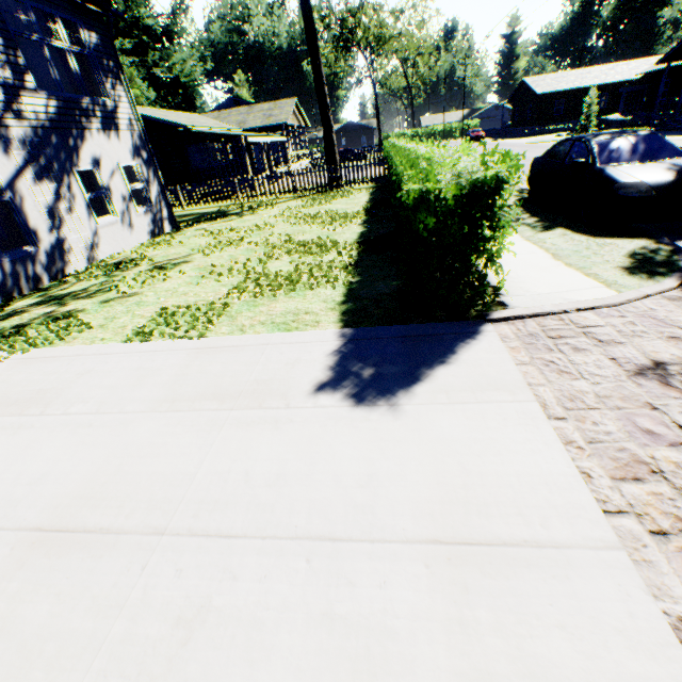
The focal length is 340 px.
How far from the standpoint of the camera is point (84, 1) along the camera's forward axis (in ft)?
33.0

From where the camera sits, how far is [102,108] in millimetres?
10930

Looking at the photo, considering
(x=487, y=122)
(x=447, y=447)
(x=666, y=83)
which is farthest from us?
(x=487, y=122)

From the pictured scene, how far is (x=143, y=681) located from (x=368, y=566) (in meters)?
1.22

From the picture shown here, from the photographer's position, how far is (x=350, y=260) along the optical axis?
7293 millimetres

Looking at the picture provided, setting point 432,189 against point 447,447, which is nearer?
point 447,447

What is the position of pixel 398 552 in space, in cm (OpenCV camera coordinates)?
(34, 126, 203)

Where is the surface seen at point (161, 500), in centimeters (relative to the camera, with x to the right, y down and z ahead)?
(-135, 120, 257)

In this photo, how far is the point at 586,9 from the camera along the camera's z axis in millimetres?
75688

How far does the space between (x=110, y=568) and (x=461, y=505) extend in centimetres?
229

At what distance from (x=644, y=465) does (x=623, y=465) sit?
0.12 meters

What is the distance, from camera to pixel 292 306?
18.1ft

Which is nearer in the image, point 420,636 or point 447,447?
point 420,636

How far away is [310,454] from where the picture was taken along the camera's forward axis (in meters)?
2.77

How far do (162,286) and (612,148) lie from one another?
32.4 ft

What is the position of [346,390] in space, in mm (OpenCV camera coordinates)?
(59, 498, 3430)

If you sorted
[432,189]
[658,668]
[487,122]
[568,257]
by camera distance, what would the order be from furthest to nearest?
[487,122] → [568,257] → [432,189] → [658,668]

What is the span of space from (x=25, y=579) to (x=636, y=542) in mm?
3717

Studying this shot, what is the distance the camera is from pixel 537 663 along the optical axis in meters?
1.54

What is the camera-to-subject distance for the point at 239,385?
3.75 metres

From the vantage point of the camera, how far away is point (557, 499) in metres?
2.19

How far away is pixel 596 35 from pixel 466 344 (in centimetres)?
10922

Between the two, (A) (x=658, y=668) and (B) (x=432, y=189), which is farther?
(B) (x=432, y=189)
